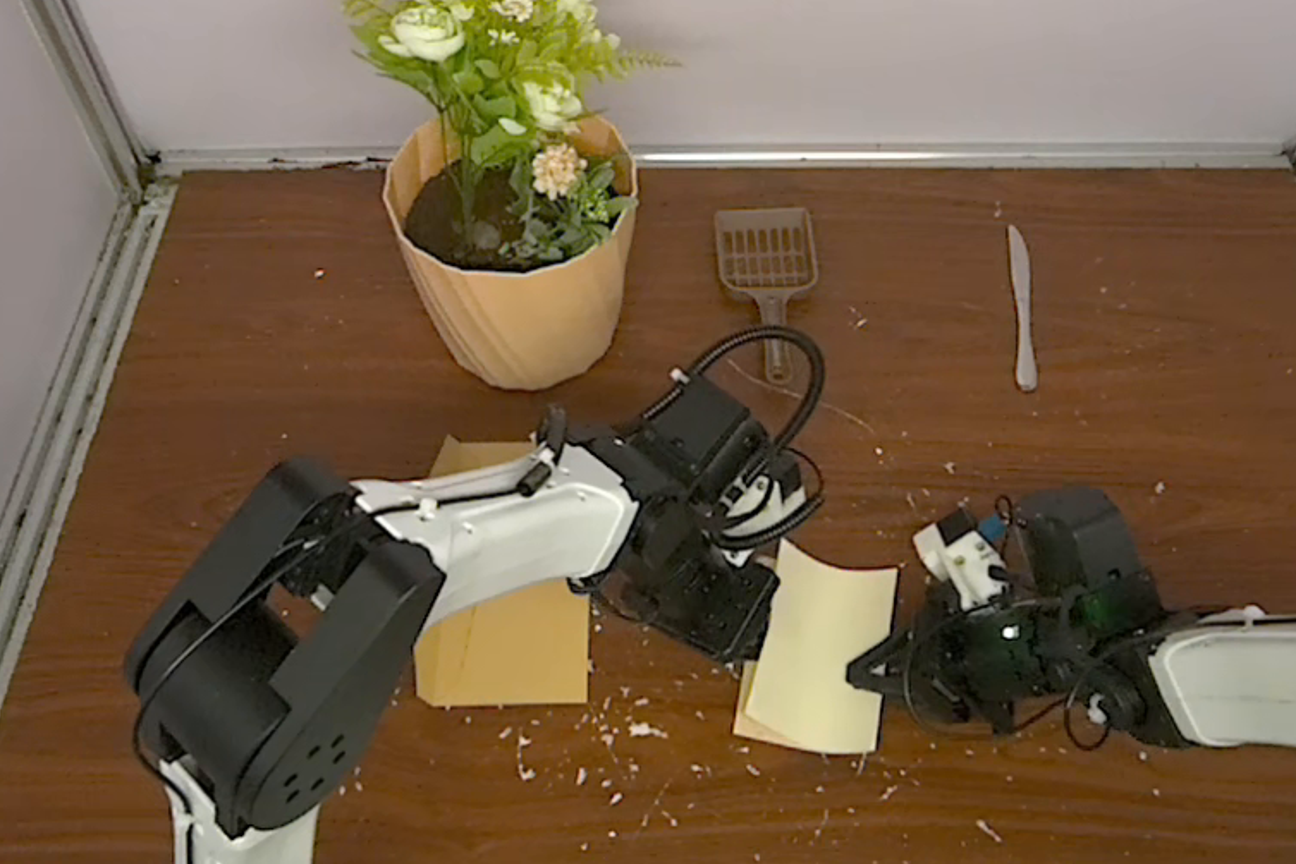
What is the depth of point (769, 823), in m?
0.839
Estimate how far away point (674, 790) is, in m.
0.854
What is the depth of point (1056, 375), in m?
1.075
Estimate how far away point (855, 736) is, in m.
0.864
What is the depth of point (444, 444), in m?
1.014
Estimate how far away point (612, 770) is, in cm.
86.2
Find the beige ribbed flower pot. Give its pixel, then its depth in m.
(535, 327), 0.966 m
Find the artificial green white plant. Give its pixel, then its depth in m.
(511, 74), 0.878 m
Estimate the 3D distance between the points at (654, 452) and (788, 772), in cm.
26.5
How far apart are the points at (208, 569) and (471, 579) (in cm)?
11.6
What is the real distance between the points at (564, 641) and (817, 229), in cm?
45.1
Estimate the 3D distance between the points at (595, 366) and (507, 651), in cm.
25.9
